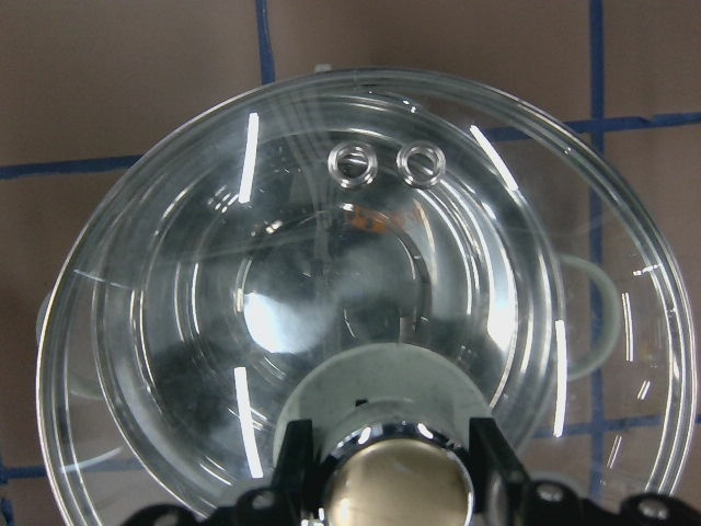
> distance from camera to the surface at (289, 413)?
6 inches
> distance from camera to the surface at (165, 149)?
7 inches
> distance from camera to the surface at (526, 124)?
7 inches
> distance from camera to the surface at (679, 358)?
7 inches
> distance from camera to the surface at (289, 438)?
6 inches
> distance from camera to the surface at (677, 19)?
16 inches
